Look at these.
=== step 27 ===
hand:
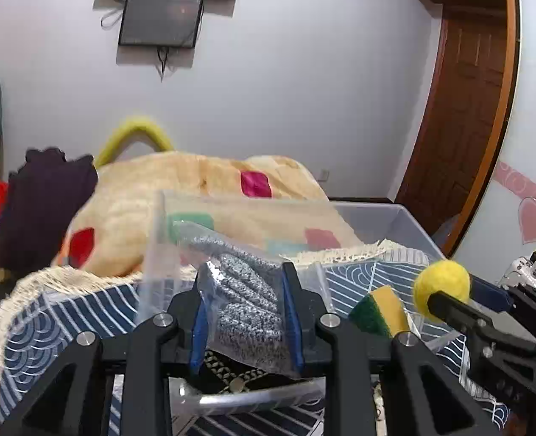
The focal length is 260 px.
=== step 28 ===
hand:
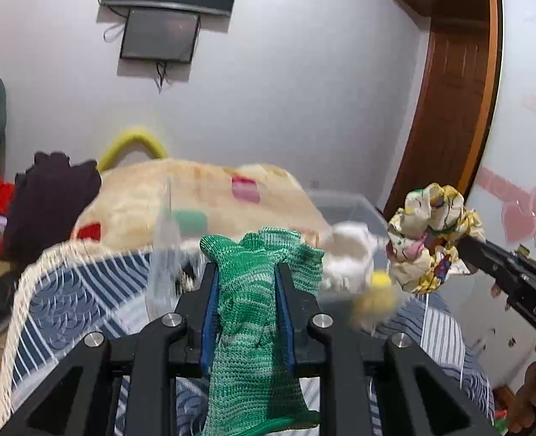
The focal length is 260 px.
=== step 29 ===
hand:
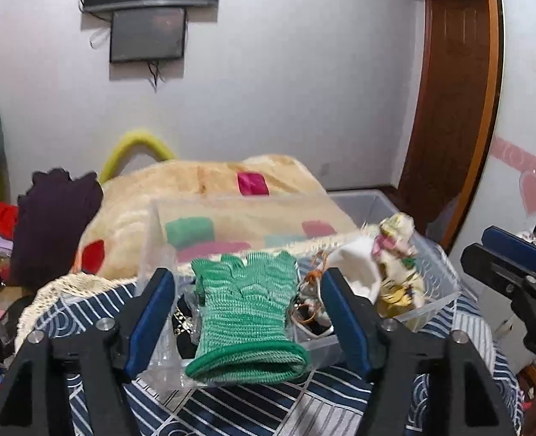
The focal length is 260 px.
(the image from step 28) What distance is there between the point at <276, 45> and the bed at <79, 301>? 159.7 centimeters
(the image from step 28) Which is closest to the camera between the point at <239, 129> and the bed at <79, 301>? the bed at <79, 301>
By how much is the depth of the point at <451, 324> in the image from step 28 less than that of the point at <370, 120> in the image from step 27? 147.9 centimeters
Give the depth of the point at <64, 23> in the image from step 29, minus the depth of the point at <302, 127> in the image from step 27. -84.6 centimeters
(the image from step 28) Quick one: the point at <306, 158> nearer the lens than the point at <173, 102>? no
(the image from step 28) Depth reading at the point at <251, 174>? 85.2 centimeters
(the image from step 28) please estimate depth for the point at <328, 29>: 135.5 centimeters
